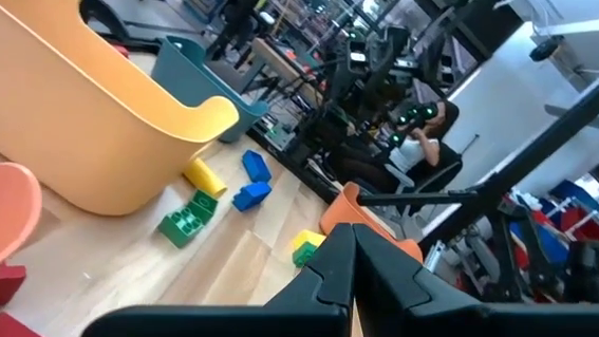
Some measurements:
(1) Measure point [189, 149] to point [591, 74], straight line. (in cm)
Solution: Roughly 520.2 cm in a straight line.
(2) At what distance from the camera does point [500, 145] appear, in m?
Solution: Close to 4.306 m.
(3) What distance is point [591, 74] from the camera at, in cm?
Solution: 391.2 cm, roughly.
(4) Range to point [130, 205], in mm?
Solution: Maybe 320 mm.
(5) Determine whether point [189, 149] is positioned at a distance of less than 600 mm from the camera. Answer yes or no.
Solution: yes
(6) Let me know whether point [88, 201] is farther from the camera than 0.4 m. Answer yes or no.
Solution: no
